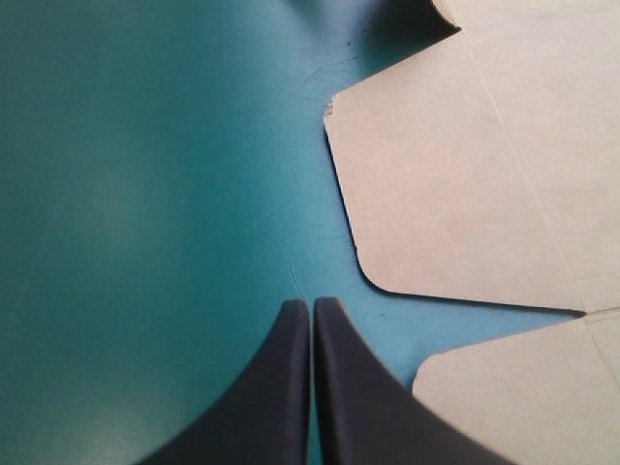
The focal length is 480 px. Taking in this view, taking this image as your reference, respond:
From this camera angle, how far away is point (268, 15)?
0.307 m

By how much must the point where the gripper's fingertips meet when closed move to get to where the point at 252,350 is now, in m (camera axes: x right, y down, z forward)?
(-0.026, 0.034, 0.101)

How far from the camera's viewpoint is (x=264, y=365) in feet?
0.280

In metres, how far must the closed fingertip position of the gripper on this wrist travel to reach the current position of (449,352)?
0.119

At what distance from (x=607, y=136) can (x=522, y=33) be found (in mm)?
80

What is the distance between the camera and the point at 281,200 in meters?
0.253

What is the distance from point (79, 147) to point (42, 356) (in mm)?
114

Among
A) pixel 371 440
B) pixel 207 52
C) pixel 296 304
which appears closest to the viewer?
pixel 371 440

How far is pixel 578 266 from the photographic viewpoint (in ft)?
0.754

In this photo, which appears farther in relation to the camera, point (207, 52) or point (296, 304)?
point (207, 52)

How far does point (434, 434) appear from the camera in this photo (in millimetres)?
64

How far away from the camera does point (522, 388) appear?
209 millimetres

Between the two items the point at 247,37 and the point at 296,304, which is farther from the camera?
the point at 247,37

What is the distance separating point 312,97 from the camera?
0.279m

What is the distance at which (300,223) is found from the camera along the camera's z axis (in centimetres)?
24.7

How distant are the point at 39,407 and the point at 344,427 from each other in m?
0.205

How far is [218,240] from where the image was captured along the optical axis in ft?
0.803

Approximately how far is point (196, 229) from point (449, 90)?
0.532 feet

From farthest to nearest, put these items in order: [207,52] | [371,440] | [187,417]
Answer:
[207,52] > [187,417] > [371,440]

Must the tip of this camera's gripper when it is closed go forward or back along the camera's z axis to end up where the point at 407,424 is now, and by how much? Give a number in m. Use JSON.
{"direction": "back", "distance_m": 0.053}

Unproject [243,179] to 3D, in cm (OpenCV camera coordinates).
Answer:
(-3.4, -1.6, 25.9)

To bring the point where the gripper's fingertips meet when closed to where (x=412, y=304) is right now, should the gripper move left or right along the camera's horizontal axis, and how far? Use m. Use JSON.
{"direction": "right", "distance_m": 0.048}

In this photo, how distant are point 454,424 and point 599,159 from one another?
156 millimetres

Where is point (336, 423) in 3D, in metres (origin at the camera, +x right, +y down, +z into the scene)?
(0.004, 0.030, 0.067)

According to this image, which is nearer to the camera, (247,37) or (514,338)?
(514,338)

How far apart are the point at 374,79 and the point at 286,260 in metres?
0.121

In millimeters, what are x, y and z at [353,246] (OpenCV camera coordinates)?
(23, 19, 241)
